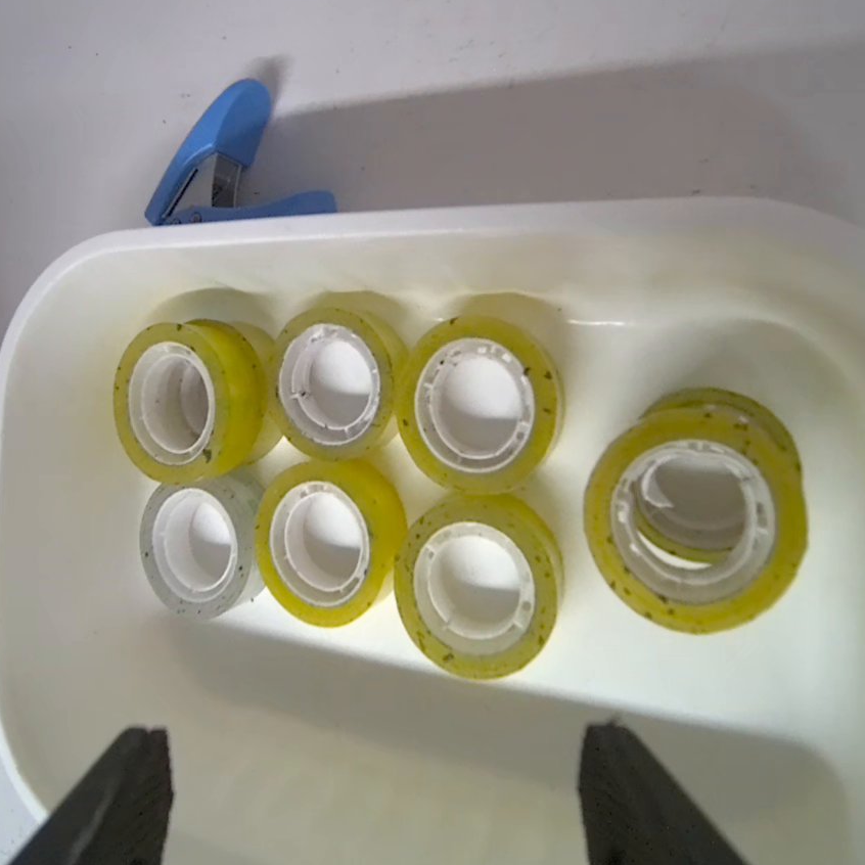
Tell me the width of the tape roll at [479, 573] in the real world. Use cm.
I'd put it at 4.9cm.
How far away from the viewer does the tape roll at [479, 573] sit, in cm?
Roughly 21.9cm.
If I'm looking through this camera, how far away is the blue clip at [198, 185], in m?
Approximately 0.242m.
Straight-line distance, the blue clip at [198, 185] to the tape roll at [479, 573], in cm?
15.5cm
